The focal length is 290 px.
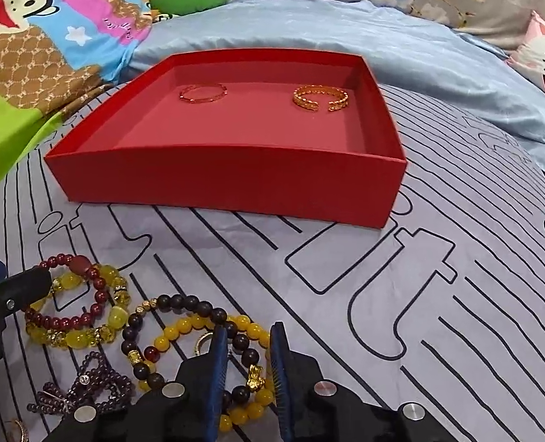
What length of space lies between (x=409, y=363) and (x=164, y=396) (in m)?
0.11

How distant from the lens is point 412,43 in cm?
48.6

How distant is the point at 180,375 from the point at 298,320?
0.228 ft

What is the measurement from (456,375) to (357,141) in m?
0.20

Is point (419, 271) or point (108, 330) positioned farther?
point (419, 271)

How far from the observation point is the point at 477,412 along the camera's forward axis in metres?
0.09

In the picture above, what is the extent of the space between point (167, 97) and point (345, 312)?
0.33 metres

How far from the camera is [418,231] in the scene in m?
0.17

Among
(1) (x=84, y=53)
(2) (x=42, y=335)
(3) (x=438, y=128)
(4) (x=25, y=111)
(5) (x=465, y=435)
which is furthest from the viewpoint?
(1) (x=84, y=53)

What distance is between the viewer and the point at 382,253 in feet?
0.52

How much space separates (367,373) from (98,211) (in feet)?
0.68

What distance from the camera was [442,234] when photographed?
169 millimetres

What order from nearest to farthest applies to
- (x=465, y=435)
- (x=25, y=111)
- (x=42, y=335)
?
1. (x=465, y=435)
2. (x=42, y=335)
3. (x=25, y=111)

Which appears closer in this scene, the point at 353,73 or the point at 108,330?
the point at 108,330

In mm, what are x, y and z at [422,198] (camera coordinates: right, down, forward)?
(109, -20, 192)

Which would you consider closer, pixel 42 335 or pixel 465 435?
pixel 465 435

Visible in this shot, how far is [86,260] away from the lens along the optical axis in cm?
14.8

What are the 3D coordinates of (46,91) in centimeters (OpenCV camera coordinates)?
(-36.3, -23.7, 34.0)

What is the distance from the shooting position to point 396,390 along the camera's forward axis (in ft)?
0.35

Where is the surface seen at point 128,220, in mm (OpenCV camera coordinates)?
(-98, -3, 182)

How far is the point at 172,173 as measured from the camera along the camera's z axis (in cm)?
16.2

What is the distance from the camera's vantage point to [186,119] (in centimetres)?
27.9

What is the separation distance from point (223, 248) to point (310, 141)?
0.13m
